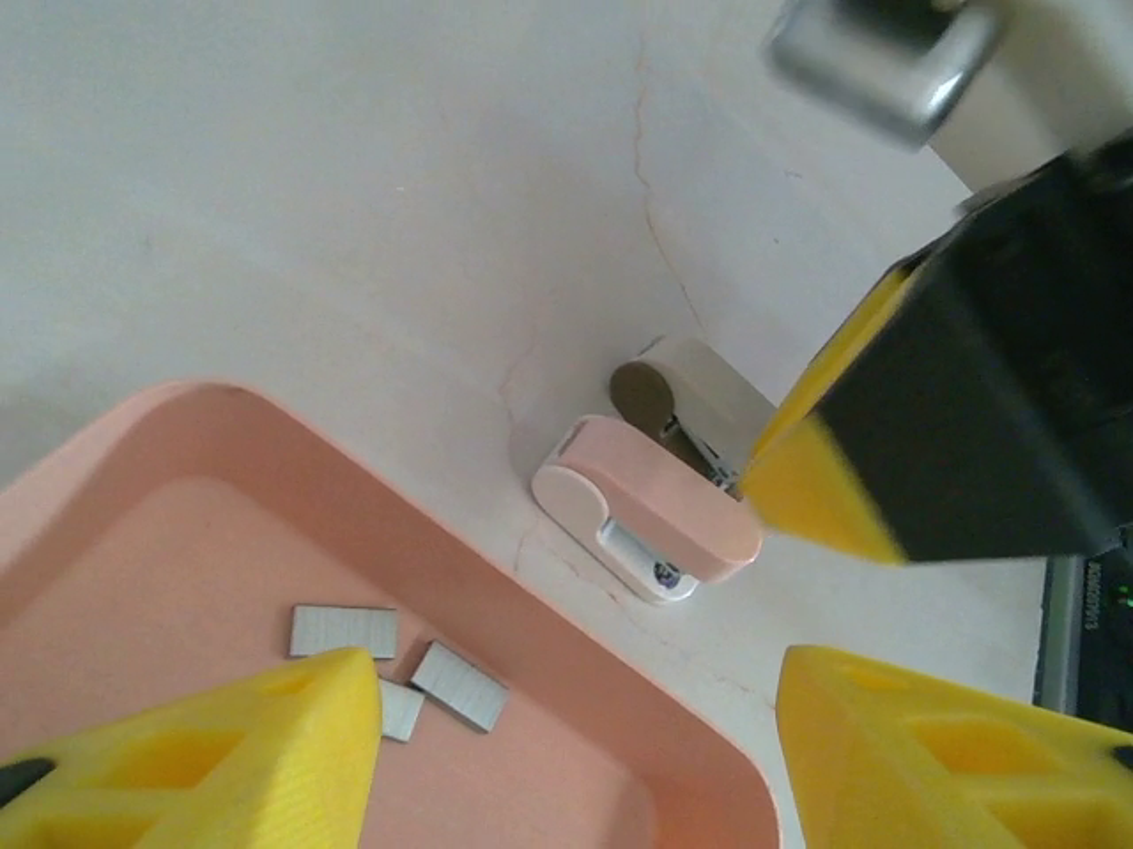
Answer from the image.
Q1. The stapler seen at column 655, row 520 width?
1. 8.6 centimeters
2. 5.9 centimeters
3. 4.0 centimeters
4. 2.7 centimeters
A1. 3

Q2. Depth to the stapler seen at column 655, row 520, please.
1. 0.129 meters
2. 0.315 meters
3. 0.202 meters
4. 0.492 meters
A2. 3

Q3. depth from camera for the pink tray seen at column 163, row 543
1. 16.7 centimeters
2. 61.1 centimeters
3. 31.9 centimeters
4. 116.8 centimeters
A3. 1

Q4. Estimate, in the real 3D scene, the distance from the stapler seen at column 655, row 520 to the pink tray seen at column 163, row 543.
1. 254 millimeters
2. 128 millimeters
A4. 2

